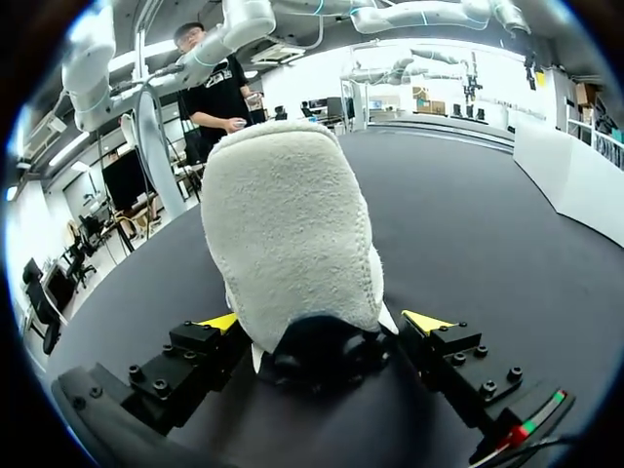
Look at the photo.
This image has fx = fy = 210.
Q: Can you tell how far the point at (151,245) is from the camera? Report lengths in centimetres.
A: 26.8 centimetres
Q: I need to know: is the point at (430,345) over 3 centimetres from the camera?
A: yes
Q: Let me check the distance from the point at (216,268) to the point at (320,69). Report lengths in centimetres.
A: 557.8 centimetres
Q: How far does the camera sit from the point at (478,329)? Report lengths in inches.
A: 4.0 inches
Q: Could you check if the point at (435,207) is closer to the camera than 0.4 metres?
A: yes
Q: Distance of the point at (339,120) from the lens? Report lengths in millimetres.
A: 2032 millimetres
